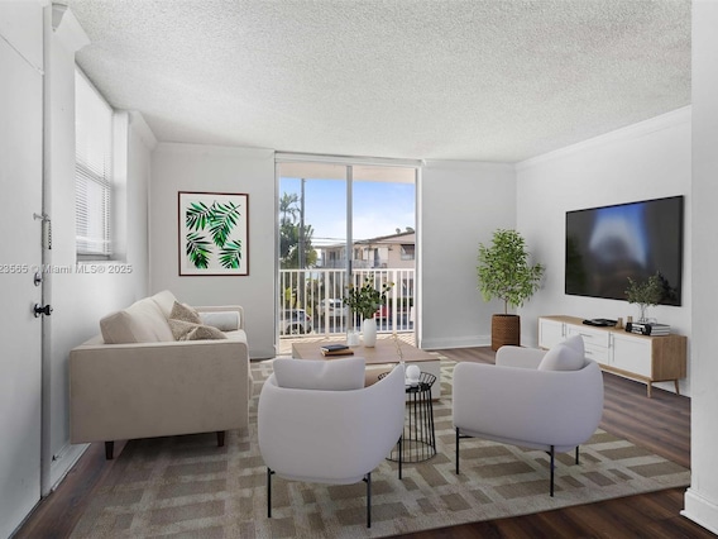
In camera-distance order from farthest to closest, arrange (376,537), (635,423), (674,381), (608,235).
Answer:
1. (608,235)
2. (674,381)
3. (635,423)
4. (376,537)

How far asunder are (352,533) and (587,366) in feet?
4.87

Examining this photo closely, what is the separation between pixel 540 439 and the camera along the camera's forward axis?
7.99ft

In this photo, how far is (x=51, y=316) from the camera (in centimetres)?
259

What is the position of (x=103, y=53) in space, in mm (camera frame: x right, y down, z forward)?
(-1701, -1435, 3223)

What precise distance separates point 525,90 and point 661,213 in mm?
1869

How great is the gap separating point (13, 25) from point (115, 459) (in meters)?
2.38

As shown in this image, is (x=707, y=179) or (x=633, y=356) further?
(x=633, y=356)

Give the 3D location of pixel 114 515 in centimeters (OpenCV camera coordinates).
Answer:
(-115, 116, 228)

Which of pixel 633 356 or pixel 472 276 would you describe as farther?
pixel 472 276

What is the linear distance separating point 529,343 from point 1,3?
6.17 m

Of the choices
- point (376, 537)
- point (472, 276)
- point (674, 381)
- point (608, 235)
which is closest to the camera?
point (376, 537)

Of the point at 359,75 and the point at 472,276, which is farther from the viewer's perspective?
the point at 472,276

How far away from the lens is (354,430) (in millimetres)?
2056

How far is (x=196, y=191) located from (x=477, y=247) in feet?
12.3

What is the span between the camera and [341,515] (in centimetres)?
224

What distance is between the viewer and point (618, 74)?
3.41 m

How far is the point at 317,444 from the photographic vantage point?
2077 mm

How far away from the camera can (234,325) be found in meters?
4.76

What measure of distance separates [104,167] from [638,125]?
500cm

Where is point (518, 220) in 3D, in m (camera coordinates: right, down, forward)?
(2.28, -0.69, 6.71)

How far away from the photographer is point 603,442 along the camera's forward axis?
3.11 m

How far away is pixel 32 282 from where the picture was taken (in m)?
2.37
